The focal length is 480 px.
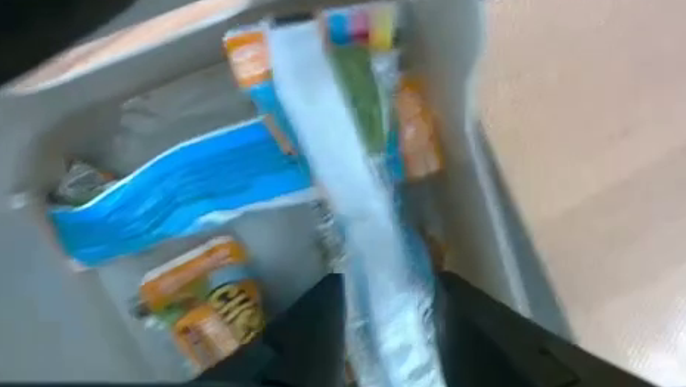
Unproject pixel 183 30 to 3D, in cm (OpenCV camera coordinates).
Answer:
(-5.5, -5.7, 16.9)

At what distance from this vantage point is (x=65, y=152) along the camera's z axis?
0.174 m

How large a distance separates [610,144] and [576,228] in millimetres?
37

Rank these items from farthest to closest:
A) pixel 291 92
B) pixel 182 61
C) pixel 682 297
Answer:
pixel 682 297 → pixel 182 61 → pixel 291 92

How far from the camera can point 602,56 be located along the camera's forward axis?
18.3 cm

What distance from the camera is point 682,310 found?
0.217m

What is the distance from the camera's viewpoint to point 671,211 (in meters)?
0.203

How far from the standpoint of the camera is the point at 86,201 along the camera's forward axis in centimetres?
17.3

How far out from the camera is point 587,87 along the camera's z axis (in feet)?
0.610

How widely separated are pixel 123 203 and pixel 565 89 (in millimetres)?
169

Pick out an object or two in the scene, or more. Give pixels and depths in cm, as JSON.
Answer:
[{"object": "granola bar", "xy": [368, 195], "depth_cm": 13.9}, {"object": "blue bar", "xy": [174, 195], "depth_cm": 16.0}]

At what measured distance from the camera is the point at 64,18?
6.49 inches

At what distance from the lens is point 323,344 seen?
0.236 feet

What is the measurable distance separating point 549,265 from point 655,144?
2.57 inches

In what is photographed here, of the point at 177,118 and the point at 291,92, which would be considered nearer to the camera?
the point at 291,92

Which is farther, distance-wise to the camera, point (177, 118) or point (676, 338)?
point (676, 338)

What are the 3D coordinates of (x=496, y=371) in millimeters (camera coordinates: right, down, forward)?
(23, 26, 70)
